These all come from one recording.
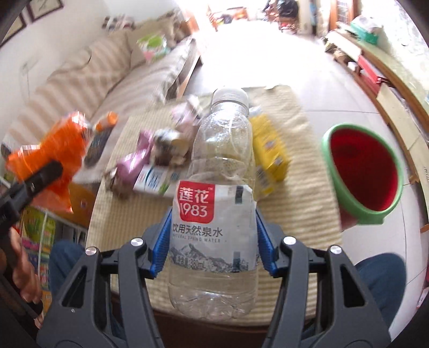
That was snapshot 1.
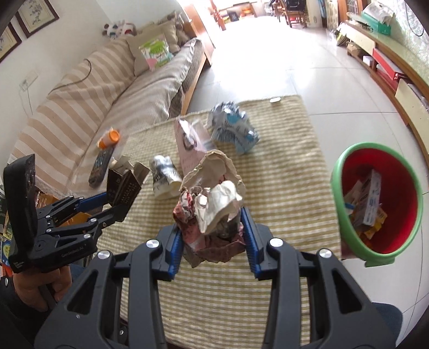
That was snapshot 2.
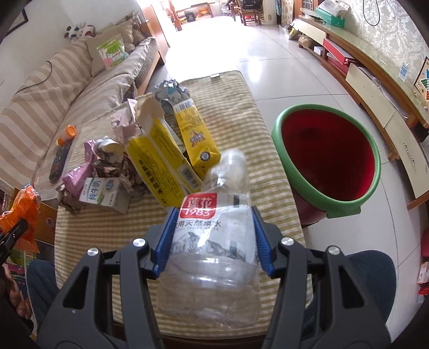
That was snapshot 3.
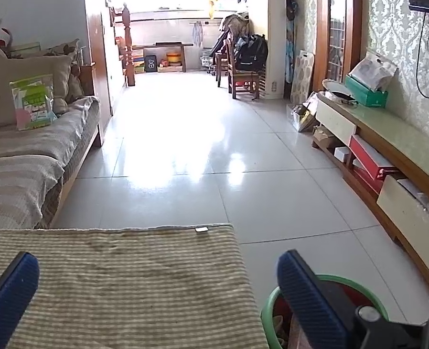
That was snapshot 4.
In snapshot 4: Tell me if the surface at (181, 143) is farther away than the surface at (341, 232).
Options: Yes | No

Yes

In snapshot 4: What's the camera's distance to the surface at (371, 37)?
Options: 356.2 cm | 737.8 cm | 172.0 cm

172.0 cm

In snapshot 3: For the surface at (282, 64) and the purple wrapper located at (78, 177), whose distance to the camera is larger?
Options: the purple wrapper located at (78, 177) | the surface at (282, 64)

the surface at (282, 64)

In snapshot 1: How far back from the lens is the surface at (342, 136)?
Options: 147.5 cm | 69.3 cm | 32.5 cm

32.5 cm

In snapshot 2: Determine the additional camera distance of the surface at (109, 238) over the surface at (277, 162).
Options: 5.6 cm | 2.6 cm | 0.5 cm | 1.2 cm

5.6 cm

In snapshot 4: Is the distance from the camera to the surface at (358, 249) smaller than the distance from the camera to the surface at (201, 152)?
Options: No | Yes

Yes

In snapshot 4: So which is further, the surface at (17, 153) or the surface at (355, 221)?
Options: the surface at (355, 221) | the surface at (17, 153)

the surface at (355, 221)

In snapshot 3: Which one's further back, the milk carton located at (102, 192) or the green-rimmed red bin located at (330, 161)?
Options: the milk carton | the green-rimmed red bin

the green-rimmed red bin

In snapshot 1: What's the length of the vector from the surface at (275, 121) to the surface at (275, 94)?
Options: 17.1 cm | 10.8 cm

10.8 cm

